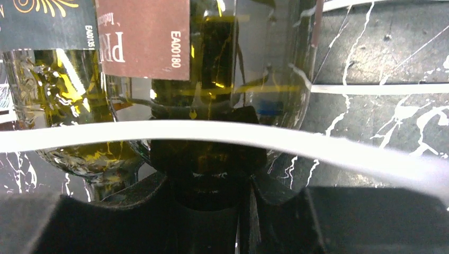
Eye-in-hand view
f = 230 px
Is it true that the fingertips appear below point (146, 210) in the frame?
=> no
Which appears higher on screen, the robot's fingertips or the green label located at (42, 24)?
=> the green label located at (42, 24)
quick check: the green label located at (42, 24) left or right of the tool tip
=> left
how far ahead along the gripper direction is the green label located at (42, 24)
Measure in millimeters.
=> about 17 mm
